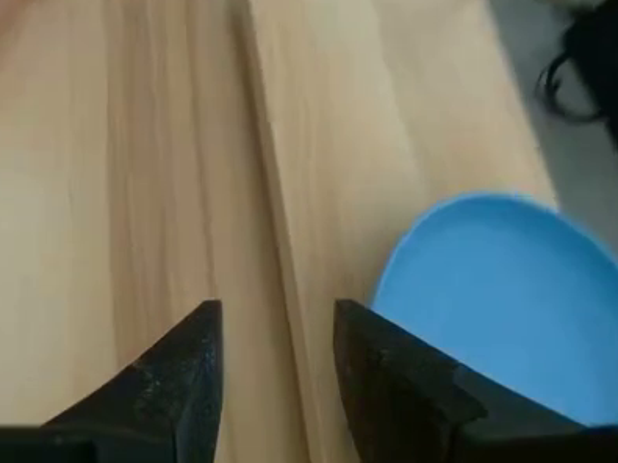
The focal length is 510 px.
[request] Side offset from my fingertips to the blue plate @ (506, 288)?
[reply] Right 0.122m.
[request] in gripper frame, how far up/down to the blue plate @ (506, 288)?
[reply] Down 0.058m.
